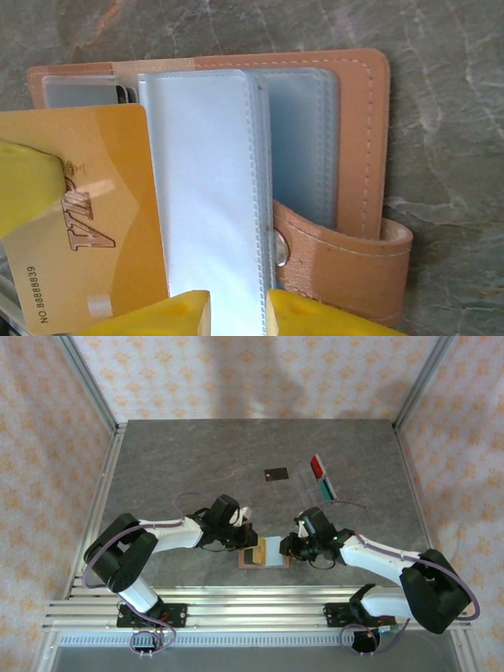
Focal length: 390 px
The gap from the gripper tips to the card holder near (367, 129) is around 5.3 cm.
